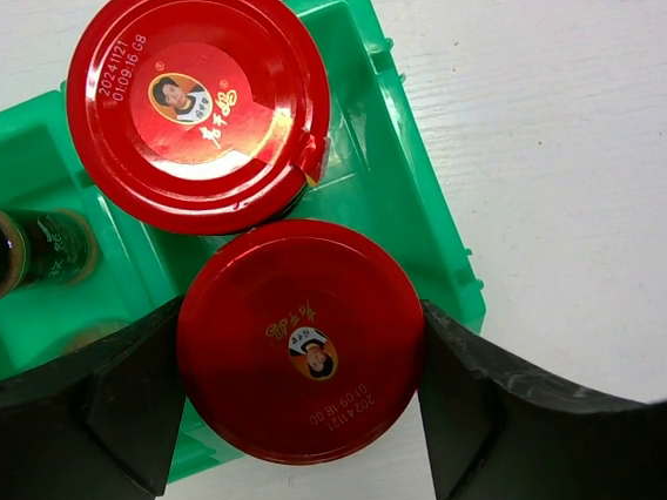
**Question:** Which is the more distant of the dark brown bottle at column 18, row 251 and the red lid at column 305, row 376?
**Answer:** Probably the dark brown bottle.

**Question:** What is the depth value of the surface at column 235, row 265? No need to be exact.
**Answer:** 11 cm.

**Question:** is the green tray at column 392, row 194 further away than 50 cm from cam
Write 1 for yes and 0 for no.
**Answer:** 0

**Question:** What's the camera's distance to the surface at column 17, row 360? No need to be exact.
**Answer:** That's 24 cm.

